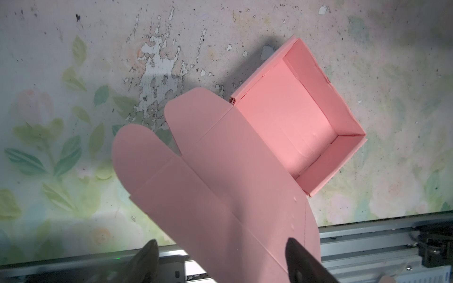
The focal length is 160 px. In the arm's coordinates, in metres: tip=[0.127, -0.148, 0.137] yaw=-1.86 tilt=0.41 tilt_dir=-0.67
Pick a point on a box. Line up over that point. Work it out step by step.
Box: at (236, 215)
Where the gripper would land: (218, 245)
Offset right in the picture ≈ 0.015 m
Offset up in the picture ≈ 0.009 m
Picture right, in the arm's axes = (cos(yaw), sin(yaw)) = (cos(-1.86), sin(-1.86)) = (-0.285, -0.958)
Picture up, in the arm's axes = (-sin(yaw), cos(yaw)) = (0.958, -0.285)
Move = offset right * picture right + offset up * picture up = 0.015 * (-0.285, -0.958) + 0.009 * (0.958, -0.285) = (0.004, -0.017) m
New position = tip + move = (0.127, -0.148) + (0.004, -0.017) = (0.131, -0.165) m
Distance to move = sqrt(0.004^2 + (-0.017)^2) = 0.017 m
Already lined up (within 0.02 m)? 0.017 < 0.02, so yes
